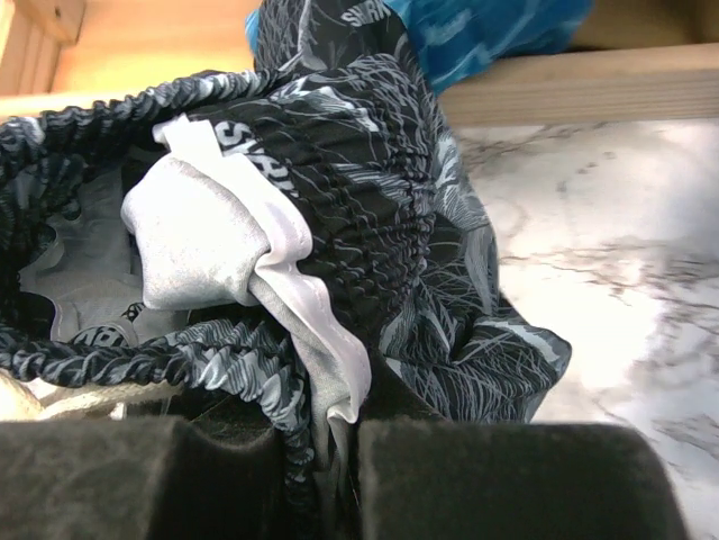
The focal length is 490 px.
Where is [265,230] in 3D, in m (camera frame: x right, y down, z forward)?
(-0.016, -0.007, 0.082)

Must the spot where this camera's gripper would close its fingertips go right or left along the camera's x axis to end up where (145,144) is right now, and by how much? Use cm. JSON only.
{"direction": "left", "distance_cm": 3.7}

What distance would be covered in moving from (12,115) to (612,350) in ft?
1.463

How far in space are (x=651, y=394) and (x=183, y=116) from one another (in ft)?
0.934

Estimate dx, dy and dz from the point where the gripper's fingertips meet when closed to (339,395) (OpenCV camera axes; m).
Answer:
(0.003, 0.002, -0.065)

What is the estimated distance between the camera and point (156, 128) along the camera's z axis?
0.313ft

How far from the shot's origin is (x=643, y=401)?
0.273m

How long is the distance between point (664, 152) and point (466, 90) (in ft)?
0.422

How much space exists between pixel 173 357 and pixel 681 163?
323 millimetres

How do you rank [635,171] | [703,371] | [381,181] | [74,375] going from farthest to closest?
[635,171]
[703,371]
[381,181]
[74,375]

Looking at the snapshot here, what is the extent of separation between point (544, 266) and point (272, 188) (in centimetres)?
25.1

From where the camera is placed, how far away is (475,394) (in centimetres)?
15.1

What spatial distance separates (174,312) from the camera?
96mm

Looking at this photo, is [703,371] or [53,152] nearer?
[53,152]

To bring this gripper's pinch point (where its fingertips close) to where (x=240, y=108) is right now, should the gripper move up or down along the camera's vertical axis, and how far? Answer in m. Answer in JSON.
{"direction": "up", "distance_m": 0.052}

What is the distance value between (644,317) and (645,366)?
0.091 feet

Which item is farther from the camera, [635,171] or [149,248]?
[635,171]

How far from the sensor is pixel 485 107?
0.311 metres

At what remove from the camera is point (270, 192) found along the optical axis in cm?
8.7

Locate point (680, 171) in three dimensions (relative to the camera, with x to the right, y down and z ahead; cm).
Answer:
(19.5, -6.0, 29.6)

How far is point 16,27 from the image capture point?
1.268ft

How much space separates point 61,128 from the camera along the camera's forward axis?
0.297 feet

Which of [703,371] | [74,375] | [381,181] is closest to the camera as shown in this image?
[74,375]

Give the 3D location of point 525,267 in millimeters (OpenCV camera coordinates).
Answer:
(103, -2, 304)

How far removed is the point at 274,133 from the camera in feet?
0.307

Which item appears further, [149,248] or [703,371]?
[703,371]

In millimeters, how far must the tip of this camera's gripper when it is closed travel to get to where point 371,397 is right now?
61
